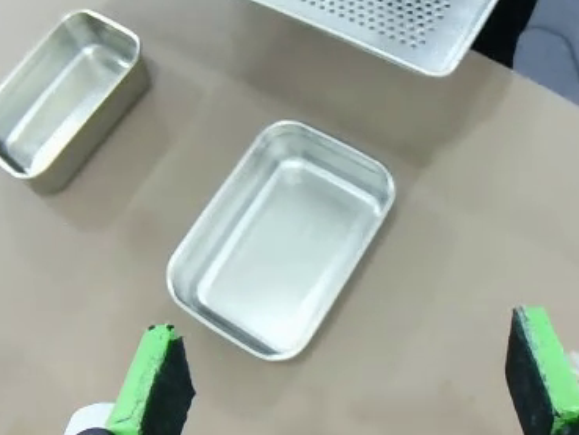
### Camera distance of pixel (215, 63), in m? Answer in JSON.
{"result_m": 0.590}

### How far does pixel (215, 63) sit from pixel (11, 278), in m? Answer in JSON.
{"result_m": 0.307}

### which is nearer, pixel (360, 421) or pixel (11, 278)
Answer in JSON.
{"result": "pixel (360, 421)"}

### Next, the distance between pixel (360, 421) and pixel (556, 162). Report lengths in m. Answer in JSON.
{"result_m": 0.300}

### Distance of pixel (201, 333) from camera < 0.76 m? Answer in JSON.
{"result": true}

